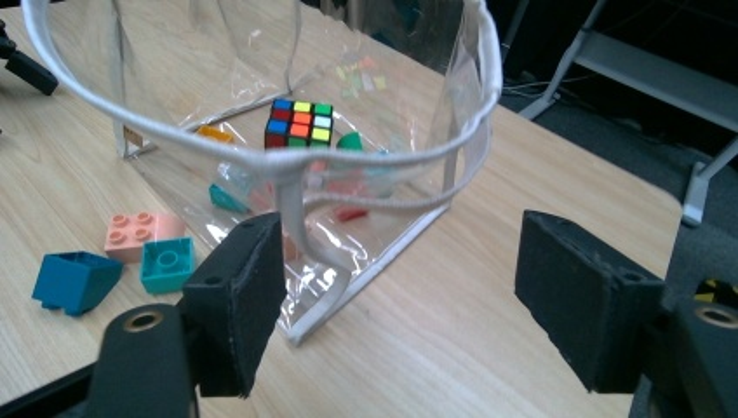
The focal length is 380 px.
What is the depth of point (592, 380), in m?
0.07
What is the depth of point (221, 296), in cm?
6.5
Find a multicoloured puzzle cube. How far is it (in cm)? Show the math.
Location: (300, 119)
Edges: (268, 123), (331, 123)
Apparent size = 331 - 268 = 63 px
Actual size ≈ 5.4 cm
Distance = focal length × actual size / apparent size = 380 × 5.4 / 63 = 32.6 cm
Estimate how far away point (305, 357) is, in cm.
25.1
